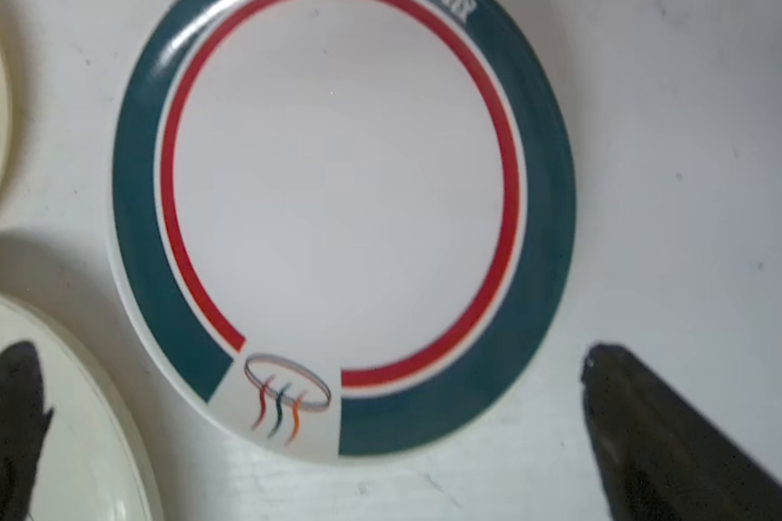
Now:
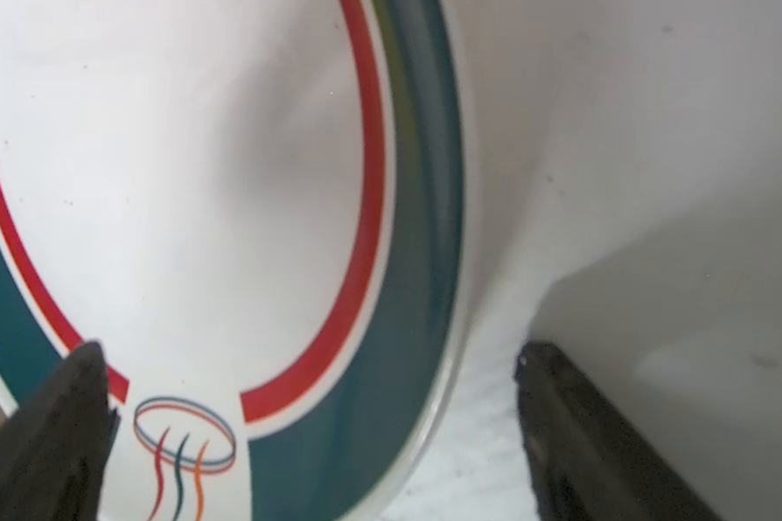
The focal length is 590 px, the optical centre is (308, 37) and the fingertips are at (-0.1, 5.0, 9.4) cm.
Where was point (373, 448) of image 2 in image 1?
[436, 417]
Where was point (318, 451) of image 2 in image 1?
[399, 412]
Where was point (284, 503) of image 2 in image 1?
[367, 436]
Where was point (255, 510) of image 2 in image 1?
[342, 436]
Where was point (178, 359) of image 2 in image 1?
[294, 334]
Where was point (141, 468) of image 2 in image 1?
[247, 395]
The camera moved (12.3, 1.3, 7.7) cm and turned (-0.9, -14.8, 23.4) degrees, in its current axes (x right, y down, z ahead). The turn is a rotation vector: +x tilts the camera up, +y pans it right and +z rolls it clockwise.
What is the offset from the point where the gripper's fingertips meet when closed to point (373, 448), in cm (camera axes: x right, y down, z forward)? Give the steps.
Same point in image 1: (436, 417)
Lens distortion: small
Corrected for the turn = (436, 417) rotated by (0.9, 14.8, -23.4) degrees = (767, 329)
Shift in x = 767 − 373 = 394 px
Pixels from centre = 767 − 308 = 459 px
Depth = (focal length × move right − pixels from centre × move ahead) / shift = (590 × 12.3 − 459 × 7.7) / 394 = (7257 − 3534.3) / 394 = 3722.7 / 394 = 9.4 cm
Right of the camera ≈ 1.0 cm
Down from the camera ≈ 6.2 cm
From the fingertips = (right, down, depth) − fingertips = (1.0, 6.2, 9.4) − (-0.1, 5.0, 9.4) = (1.1, 1.2, 0.0) cm
Between the fingers? maybe
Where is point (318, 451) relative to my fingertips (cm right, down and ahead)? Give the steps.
Same point in image 1: (399, 412)
Lens distortion: small
Corrected for the turn = (399, 412) rotated by (0.9, 14.8, -23.4) degrees = (720, 335)
Shift in x = 720 − 318 = 402 px
Pixels from centre = 720 − 308 = 412 px
Depth = (focal length × move right − pixels from centre × move ahead) / shift = (590 × 12.3 − 412 × 7.7) / 402 = (7257 − 3172.4) / 402 = 4084.6 / 402 = 10.2 cm
Right of the camera ≈ 0.2 cm
Down from the camera ≈ 6.7 cm
From the fingertips = (right, down, depth) − fingertips = (0.2, 6.7, 10.2) − (-0.1, 5.0, 9.4) = (0.3, 1.7, 0.8) cm
Between the fingers? no
